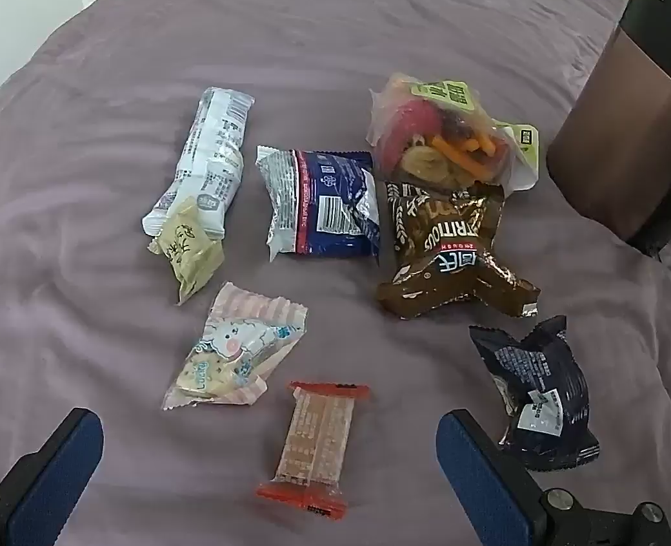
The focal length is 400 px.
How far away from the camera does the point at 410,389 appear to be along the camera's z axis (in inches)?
7.03

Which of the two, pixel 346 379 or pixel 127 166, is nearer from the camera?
pixel 346 379

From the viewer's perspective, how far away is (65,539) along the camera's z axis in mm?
117

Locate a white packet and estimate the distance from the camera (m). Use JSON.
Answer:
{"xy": [204, 159], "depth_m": 0.246}

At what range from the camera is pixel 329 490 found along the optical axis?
14.5 centimetres

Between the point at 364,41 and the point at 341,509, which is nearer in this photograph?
the point at 341,509

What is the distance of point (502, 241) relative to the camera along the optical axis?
23.4cm

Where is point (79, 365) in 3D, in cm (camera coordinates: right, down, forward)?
(-12.9, 4.7, 16.8)

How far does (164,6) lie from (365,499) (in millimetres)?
612

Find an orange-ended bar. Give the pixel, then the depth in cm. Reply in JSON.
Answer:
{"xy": [313, 449], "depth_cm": 15.4}

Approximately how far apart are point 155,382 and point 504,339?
16.5 cm

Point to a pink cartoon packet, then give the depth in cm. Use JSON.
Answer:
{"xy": [233, 347], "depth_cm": 16.8}

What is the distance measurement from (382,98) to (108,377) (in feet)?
0.768

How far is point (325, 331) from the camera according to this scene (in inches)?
7.62

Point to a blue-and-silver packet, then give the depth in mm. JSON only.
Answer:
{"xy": [322, 202], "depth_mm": 208}

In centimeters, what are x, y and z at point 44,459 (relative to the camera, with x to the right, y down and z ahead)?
(-6.4, 4.3, 6.5)

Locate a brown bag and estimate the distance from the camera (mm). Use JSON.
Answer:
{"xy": [447, 249], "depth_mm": 183}

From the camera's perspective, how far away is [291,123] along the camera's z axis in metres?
0.292

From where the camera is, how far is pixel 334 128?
0.952 feet

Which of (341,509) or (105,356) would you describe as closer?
(341,509)

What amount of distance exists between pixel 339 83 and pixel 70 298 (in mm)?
276

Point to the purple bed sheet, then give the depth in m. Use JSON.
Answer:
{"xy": [5, 185], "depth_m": 0.252}

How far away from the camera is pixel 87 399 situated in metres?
0.159
